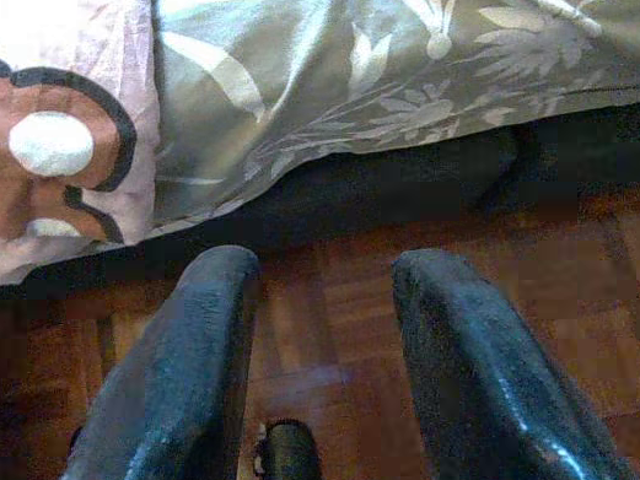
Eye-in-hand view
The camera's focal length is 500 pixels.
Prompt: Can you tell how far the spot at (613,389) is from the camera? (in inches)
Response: 27.8

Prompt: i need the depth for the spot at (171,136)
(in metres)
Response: 0.327

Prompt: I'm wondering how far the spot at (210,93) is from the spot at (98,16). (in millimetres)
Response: 78

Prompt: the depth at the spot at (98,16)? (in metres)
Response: 0.281

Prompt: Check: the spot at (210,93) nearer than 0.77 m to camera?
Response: Yes.

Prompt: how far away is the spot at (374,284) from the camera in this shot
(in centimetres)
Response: 72.6

